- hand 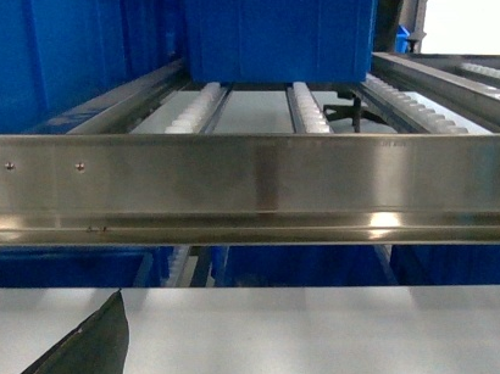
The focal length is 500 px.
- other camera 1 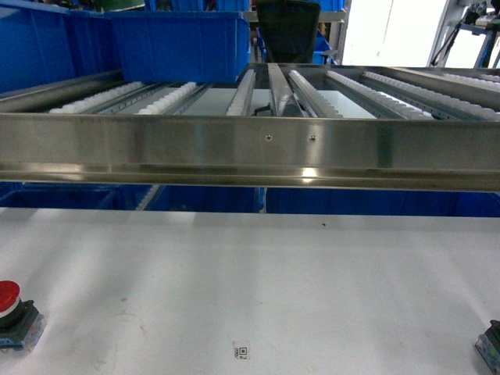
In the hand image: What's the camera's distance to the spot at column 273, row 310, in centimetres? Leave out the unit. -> 45.9
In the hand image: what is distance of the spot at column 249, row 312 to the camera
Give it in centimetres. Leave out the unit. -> 45.9
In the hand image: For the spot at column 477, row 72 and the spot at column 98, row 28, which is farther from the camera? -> spot at column 477, row 72
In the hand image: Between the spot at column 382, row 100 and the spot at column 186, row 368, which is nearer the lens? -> spot at column 186, row 368
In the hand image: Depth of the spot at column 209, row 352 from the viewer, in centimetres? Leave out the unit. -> 41.5
